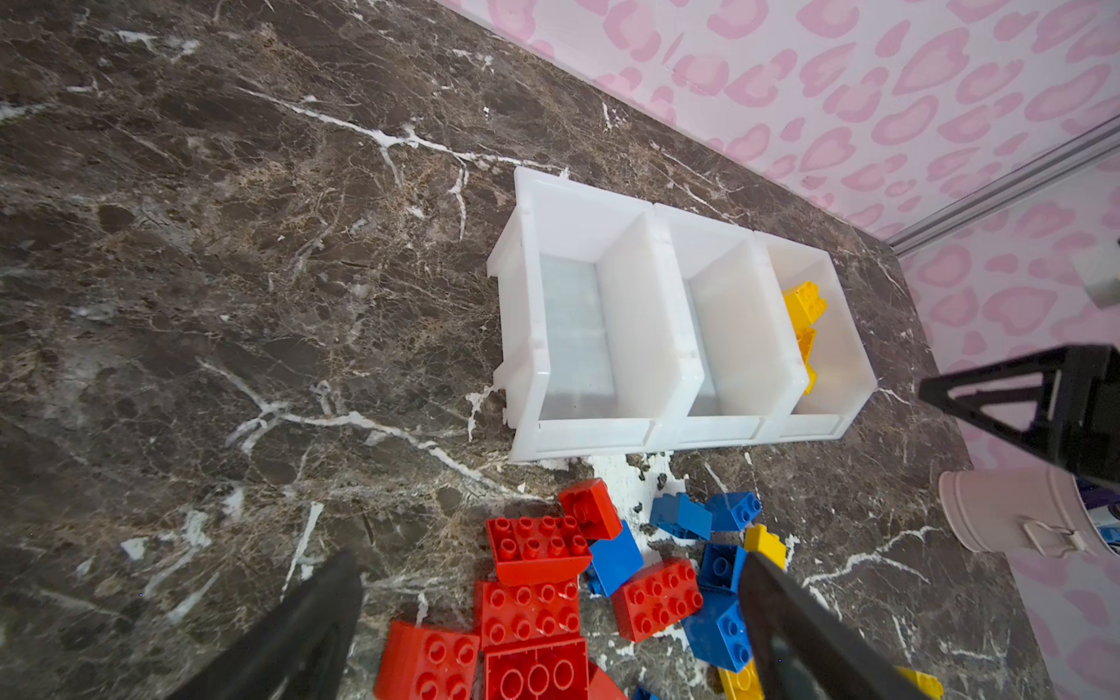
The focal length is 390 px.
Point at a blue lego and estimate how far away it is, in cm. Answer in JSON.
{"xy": [678, 516], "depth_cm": 28.8}
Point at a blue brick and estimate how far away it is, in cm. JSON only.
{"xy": [713, 628], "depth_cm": 27.2}
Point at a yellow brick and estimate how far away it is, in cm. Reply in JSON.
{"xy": [767, 541], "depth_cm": 33.7}
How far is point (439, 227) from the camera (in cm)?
32.0
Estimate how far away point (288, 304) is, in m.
0.251
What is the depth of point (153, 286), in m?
0.224
